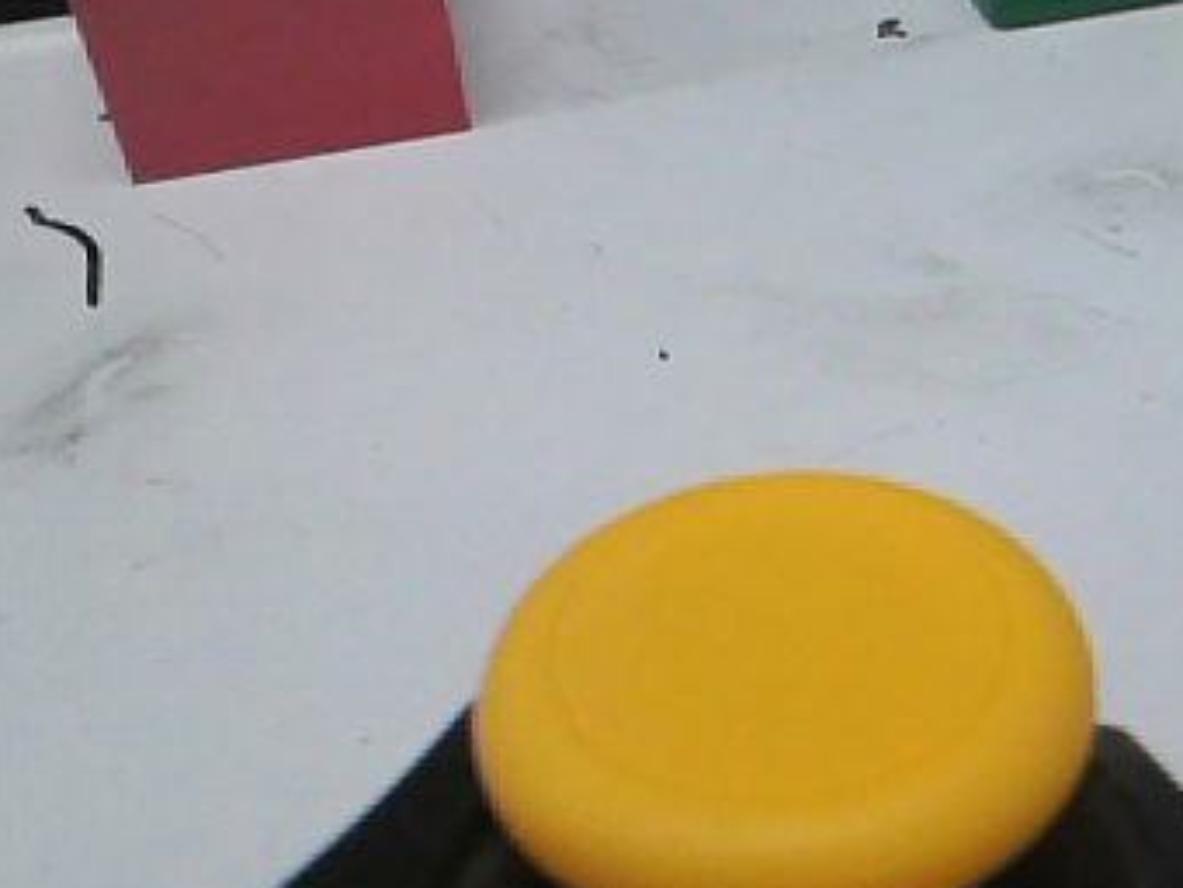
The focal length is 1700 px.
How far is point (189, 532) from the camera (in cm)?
23.4
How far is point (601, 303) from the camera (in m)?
0.272
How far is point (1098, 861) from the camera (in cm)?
10.3
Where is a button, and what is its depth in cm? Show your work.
Position in the image: (785, 712)
Edges: (483, 782), (1085, 632)
Span in pixels = √((1085 - 483)² + (782 - 632)²) = 620 px
True span ≈ 3.8 cm
Distance from the camera = focal length · true span / span in pixels = 1700 · 3.8 / 620 = 10.4 cm
